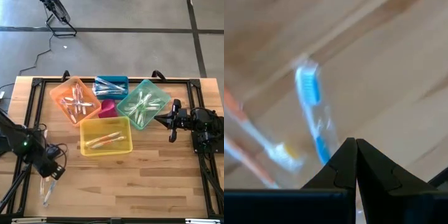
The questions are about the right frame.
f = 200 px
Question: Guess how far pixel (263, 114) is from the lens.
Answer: 17.1cm

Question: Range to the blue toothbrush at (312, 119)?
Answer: 18.8cm

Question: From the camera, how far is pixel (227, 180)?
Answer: 18.1cm

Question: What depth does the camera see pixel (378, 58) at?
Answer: 18.8cm

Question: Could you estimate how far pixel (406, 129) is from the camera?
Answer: 23.5cm

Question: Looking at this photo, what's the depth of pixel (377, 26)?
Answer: 17.6cm

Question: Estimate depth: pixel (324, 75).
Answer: 17.6cm

